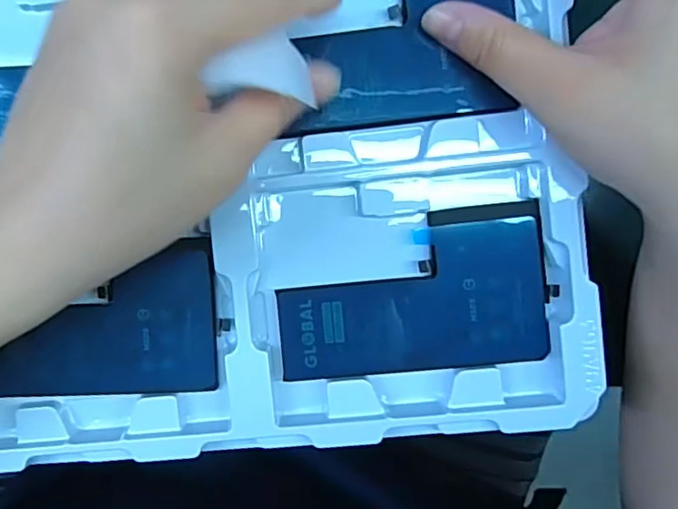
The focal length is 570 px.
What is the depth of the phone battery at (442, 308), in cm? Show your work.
Edge pixels: (277, 312), (546, 280)
Physical size ~ 11.2 cm
Size in pixels = sqrt((546 - 277)**2 + (312 - 280)**2) = 271 px
Distance = focal length * physical size / size in pixels = 570 * 11.2 / 271 = 23.6 cm
